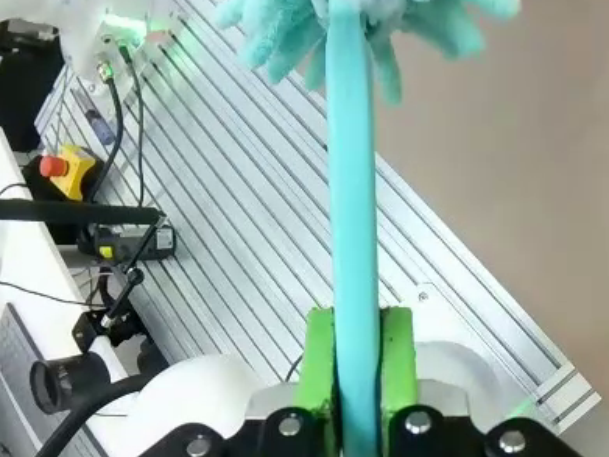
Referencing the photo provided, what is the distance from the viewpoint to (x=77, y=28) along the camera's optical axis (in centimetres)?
83.5

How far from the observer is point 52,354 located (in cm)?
88.8

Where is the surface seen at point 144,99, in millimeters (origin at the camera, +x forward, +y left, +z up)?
(916, 275, 217)

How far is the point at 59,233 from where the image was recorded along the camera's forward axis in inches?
38.21

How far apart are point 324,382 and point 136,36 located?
89.0 centimetres

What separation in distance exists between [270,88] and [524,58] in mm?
403

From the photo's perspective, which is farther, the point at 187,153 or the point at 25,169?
the point at 25,169

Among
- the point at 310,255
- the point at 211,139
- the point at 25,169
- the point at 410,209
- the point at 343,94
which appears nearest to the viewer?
the point at 343,94

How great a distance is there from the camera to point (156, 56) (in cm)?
89.9

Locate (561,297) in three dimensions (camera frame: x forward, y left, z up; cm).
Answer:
(43.6, -21.4, -5.9)

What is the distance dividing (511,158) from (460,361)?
9.32 inches

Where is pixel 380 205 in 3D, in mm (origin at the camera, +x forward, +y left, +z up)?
(679, -92, 28)

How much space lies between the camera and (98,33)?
84.8cm

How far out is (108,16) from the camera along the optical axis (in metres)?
0.838

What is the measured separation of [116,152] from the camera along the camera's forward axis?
3.067 feet

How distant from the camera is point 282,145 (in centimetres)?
76.1

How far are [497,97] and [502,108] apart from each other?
0.011m

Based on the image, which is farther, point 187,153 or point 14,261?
point 14,261

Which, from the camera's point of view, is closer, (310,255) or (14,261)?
(310,255)

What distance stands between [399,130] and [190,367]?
29.0 cm

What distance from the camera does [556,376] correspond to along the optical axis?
22.02 inches

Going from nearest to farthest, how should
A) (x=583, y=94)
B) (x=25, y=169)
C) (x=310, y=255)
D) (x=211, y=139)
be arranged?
(x=583, y=94), (x=310, y=255), (x=211, y=139), (x=25, y=169)

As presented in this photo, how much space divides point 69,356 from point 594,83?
2.548ft
